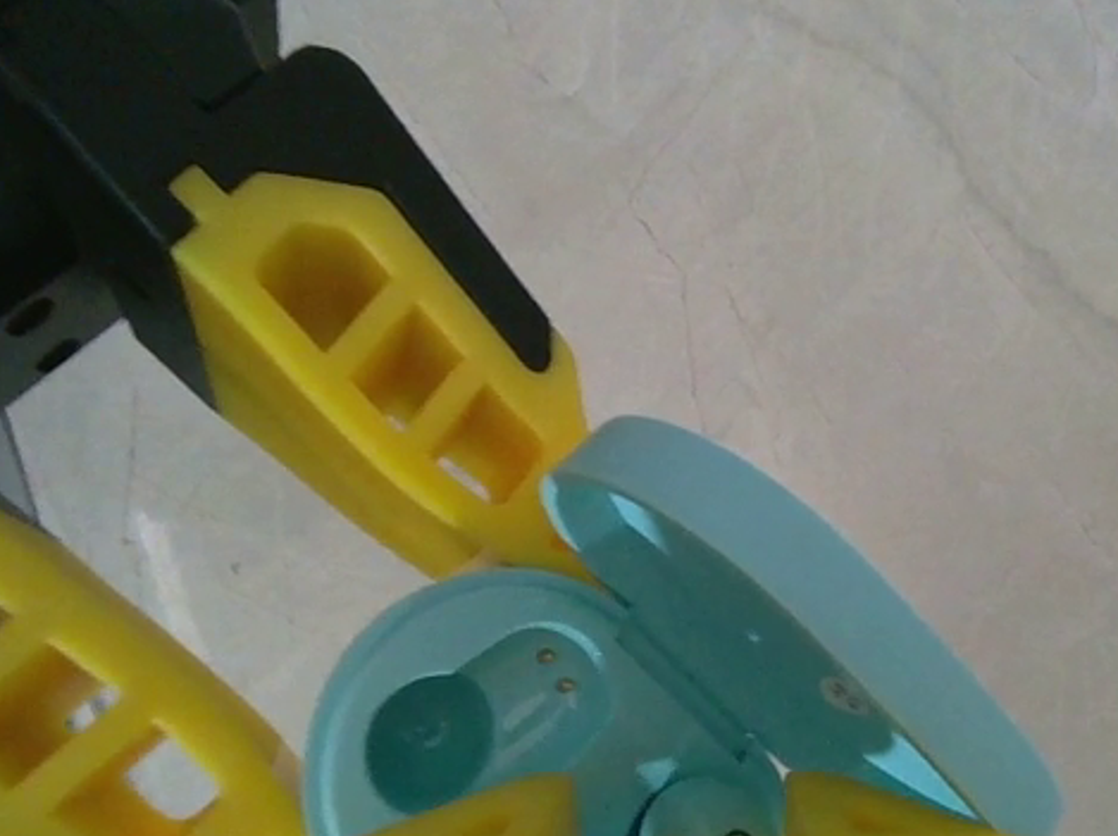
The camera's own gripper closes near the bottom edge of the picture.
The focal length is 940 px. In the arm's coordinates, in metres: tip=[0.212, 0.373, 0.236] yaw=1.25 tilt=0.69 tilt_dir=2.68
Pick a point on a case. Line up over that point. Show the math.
Case: pixel (446, 730)
Spot straight below the gripper: (673, 820)
Error right in the picture ~ -0.023 m
Error up in the picture ~ 0.009 m
Picture right, in the arm's axes = (cos(yaw), sin(yaw)) = (cos(1.25), sin(1.25)) = (0.315, 0.949)
Picture up, in the arm's axes = (-sin(yaw), cos(yaw)) = (-0.949, 0.315)
Move = error right * picture right + error up * picture up = -0.023 * (0.315, 0.949) + 0.009 * (-0.949, 0.315) = (-0.016, -0.019) m
New position = tip + move = (0.212, 0.373) + (-0.016, -0.019) = (0.196, 0.354) m
Length of the move = sqrt((-0.016)**2 + (-0.019)**2) = 0.025 m
Lined up to begin with (within 0.02 m)? 0.025 >= 0.02, so no
